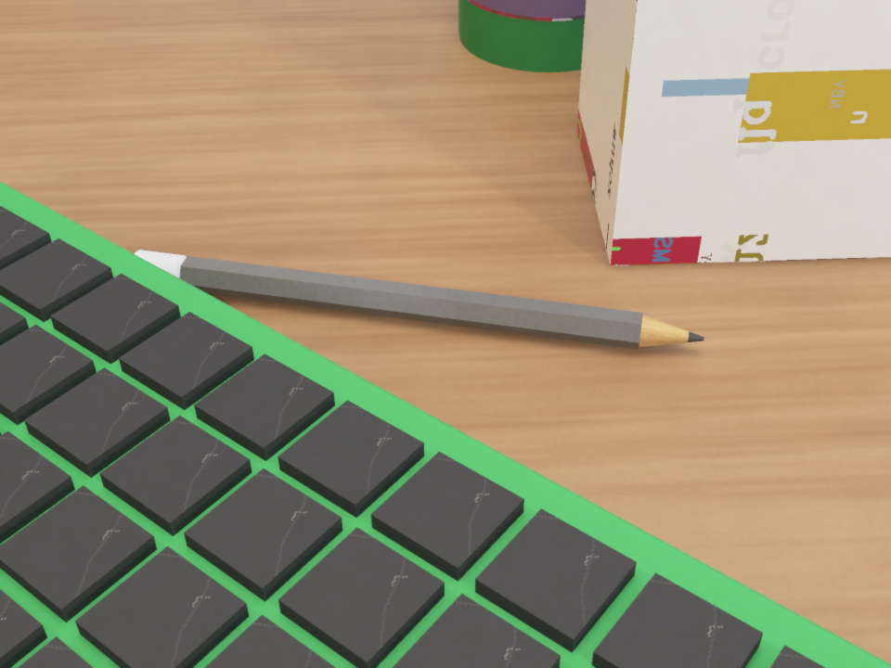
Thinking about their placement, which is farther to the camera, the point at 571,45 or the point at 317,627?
the point at 571,45

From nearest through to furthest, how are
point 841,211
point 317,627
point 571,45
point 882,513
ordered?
1. point 317,627
2. point 882,513
3. point 841,211
4. point 571,45

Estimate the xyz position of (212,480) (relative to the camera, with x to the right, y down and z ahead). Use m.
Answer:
(-0.035, 0.022, 0.166)

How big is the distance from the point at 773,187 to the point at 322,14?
168 millimetres

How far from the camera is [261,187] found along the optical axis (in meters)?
0.260

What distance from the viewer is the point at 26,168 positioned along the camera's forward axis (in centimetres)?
26.9

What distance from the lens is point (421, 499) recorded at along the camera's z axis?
162mm

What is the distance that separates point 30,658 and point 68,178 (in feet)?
0.494

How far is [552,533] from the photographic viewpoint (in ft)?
0.515

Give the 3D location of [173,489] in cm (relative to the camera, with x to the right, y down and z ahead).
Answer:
(-4.1, 2.3, 16.4)

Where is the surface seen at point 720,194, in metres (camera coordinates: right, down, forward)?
(0.056, -0.028, 0.223)

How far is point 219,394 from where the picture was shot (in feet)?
0.591

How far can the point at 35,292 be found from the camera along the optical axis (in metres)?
0.202

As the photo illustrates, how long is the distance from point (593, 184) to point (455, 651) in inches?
5.42

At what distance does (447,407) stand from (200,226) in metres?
0.082

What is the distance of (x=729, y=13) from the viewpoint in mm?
198

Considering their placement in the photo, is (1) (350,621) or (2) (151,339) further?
(2) (151,339)

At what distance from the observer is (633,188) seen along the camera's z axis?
221mm

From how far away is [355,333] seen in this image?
21.8 cm

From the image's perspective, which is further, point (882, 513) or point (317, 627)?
point (882, 513)

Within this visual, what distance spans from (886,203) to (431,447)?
0.115 m

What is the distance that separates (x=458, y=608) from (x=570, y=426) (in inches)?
2.28

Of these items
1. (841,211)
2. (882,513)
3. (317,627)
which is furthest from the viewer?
(841,211)
